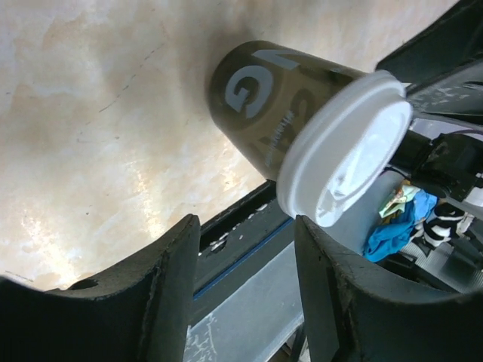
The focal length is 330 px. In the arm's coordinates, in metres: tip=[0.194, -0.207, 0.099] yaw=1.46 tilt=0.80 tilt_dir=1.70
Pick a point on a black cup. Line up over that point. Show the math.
Black cup: pixel (275, 83)
Going straight down, the gripper lands at: (141, 145)
Offset right in the image ≈ 0.054 m
Offset up in the image ≈ 0.041 m
Image right, in the arm's axes = (cos(yaw), sin(yaw)) = (cos(1.46), sin(1.46)) = (0.111, 0.994)
Image up, in the arm's axes = (-sin(yaw), cos(yaw)) = (-0.994, 0.111)
Move = offset right * image right + offset up * image up = 0.054 * (0.111, 0.994) + 0.041 * (-0.994, 0.111) = (-0.035, 0.058) m
Target = tip + move = (0.194, -0.207) + (-0.035, 0.058) = (0.159, -0.149) m
Length of the move = sqrt((-0.035)^2 + 0.058^2) = 0.068 m
Lined up already (within 0.02 m)? 0.068 >= 0.02, so no
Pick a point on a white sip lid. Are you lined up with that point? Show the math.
White sip lid: pixel (339, 154)
Going straight down, the gripper lands at: (141, 145)
Offset right in the image ≈ 0.035 m
Offset up in the image ≈ 0.031 m, ignoring height (the point only appears below the landing spot because of the viewpoint)
Image right, in the arm's axes = (cos(yaw), sin(yaw)) = (cos(1.46), sin(1.46)) = (0.111, 0.994)
Image up, in the arm's axes = (-sin(yaw), cos(yaw)) = (-0.994, 0.111)
Move = offset right * image right + offset up * image up = 0.035 * (0.111, 0.994) + 0.031 * (-0.994, 0.111) = (-0.027, 0.038) m
Target = tip + move = (0.194, -0.207) + (-0.027, 0.038) = (0.167, -0.169) m
Length of the move = sqrt((-0.027)^2 + 0.038^2) = 0.047 m
Lined up (within 0.02 m)? 0.047 >= 0.02, so no
